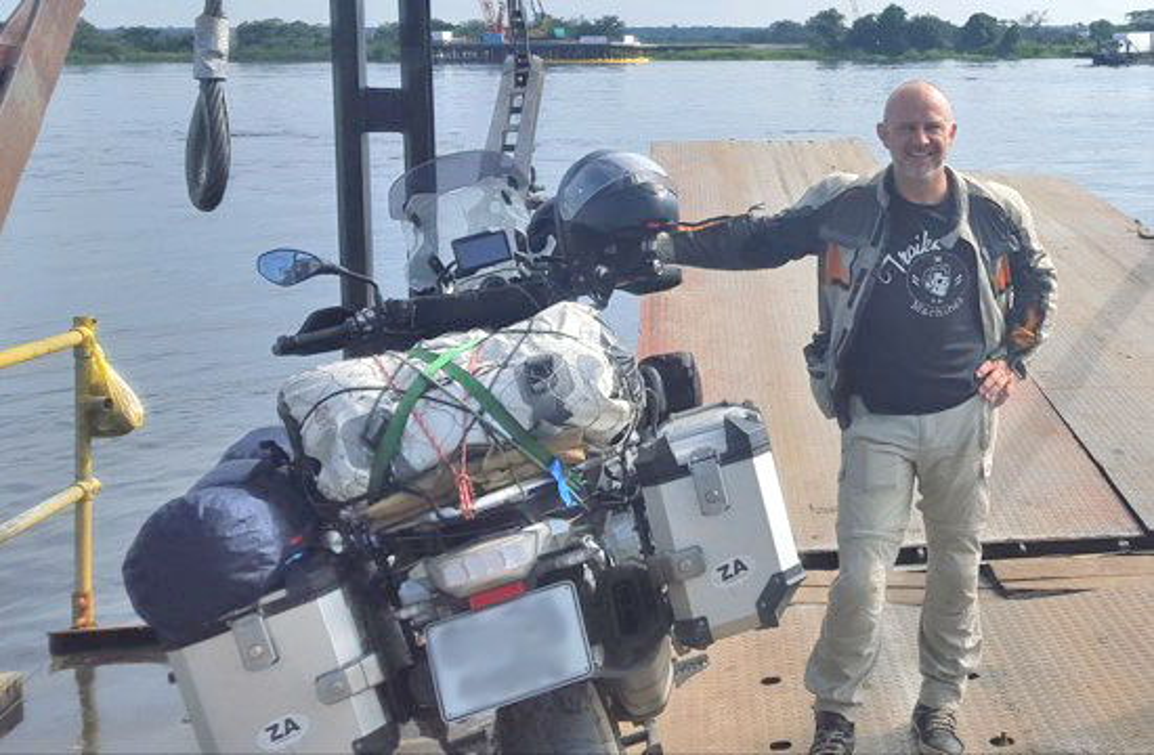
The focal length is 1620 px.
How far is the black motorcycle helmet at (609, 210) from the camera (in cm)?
368.8
